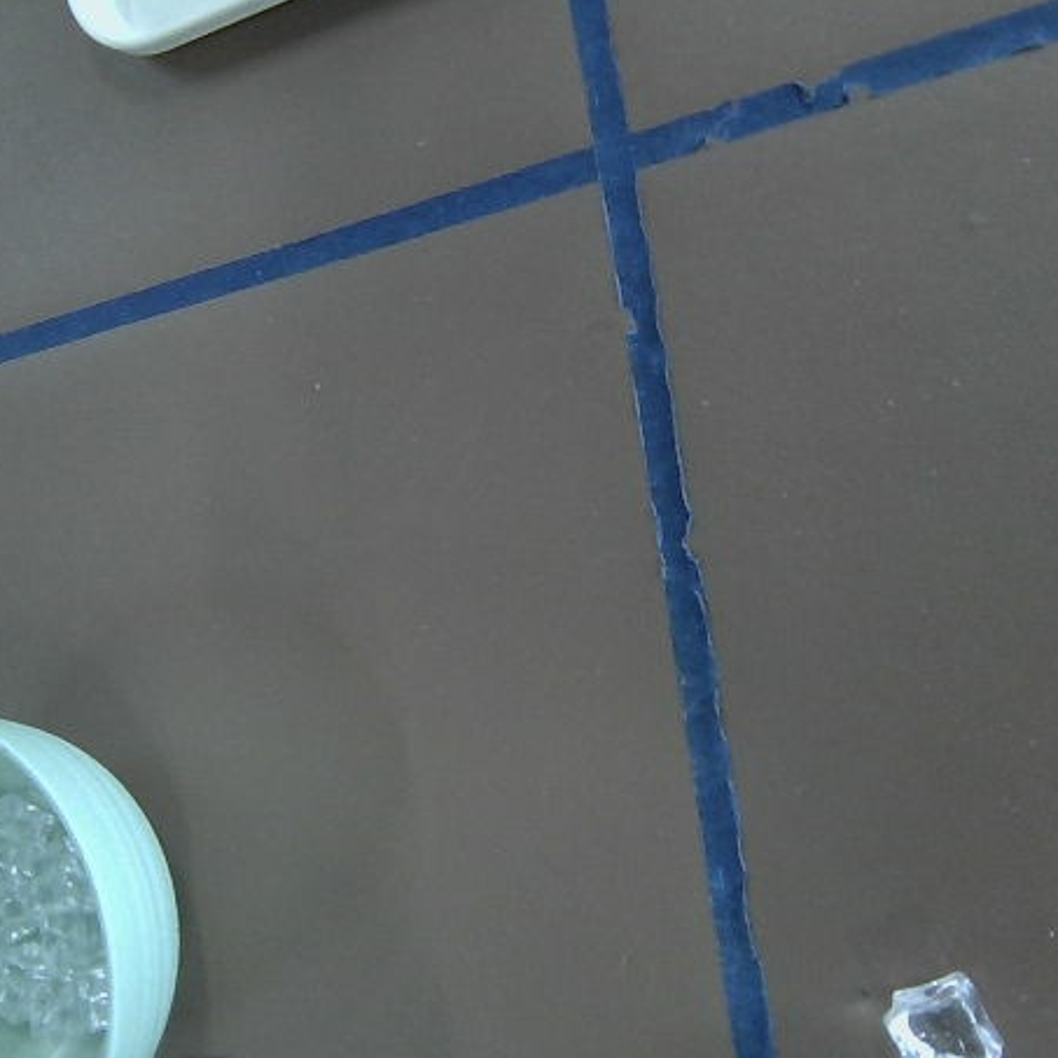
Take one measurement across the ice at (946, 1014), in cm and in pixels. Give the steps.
Actual size ~ 2.1 cm
Opposite edges: (886, 1014), (986, 1014)
Apparent size = 986 - 886 = 100 px
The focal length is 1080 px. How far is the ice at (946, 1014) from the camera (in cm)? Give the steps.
Distance = focal length * actual size / apparent size = 1080 * 2.1 / 100 = 22.7 cm
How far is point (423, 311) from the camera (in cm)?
30.8
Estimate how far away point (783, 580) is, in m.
0.264
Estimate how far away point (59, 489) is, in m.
0.361
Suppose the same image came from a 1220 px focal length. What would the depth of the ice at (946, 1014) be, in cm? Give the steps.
Distance = focal length * actual size / apparent size = 1220 * 2.1 / 100 = 25.6 cm
